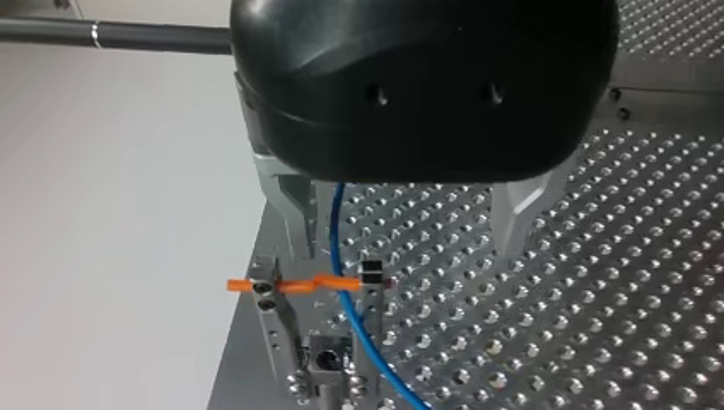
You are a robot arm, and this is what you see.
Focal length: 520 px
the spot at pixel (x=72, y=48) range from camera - 58 cm
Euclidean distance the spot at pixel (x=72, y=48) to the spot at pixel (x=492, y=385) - 58 cm
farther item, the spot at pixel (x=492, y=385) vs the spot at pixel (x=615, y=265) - the spot at pixel (x=615, y=265)
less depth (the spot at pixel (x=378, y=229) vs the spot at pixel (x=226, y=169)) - the spot at pixel (x=378, y=229)
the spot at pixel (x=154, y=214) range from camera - 40 cm
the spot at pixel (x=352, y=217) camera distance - 36 cm
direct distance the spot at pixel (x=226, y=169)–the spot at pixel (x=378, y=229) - 16 cm
